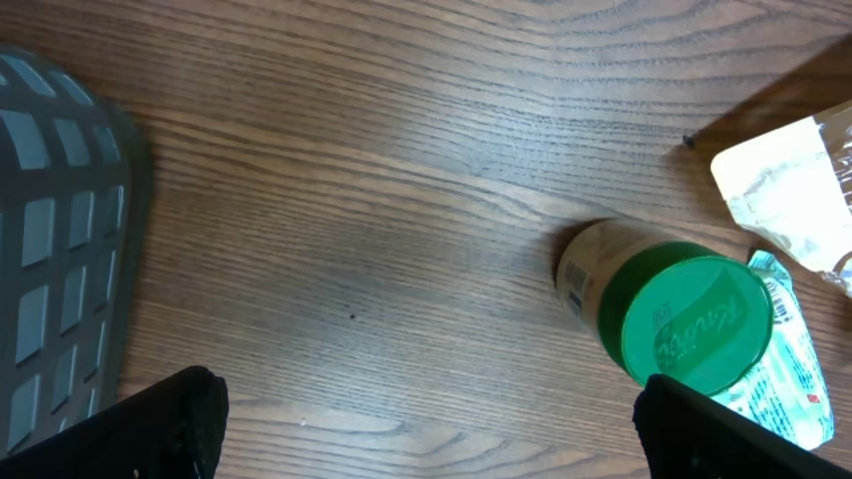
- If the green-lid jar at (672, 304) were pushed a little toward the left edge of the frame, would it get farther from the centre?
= no
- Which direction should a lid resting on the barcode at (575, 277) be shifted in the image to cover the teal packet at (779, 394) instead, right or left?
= right
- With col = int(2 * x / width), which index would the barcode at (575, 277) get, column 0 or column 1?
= column 1
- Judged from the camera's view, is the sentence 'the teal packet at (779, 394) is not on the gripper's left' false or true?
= true
